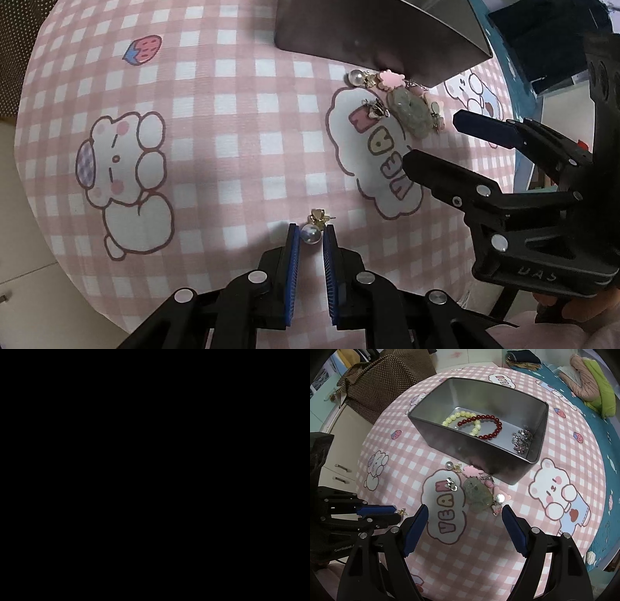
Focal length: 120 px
Q1. Of the two, the point at (381, 463) and the jade pendant @ (478, 495), which is closest to the camera?
A1. The jade pendant @ (478, 495).

Q2. The tin @ (484, 407) is how far from the camera?
A2. About 166mm.

Q3. How much farther away does the point at (382, 480) sit than the point at (464, 498)?
A3. About 26mm.

Q4. Tell me whether the point at (416, 532) is closer to the camera than the point at (412, 498).
A4. Yes.

Q5. Which is nearest the camera out of the point at (503, 502) and the point at (497, 446)?
A5. The point at (497, 446).

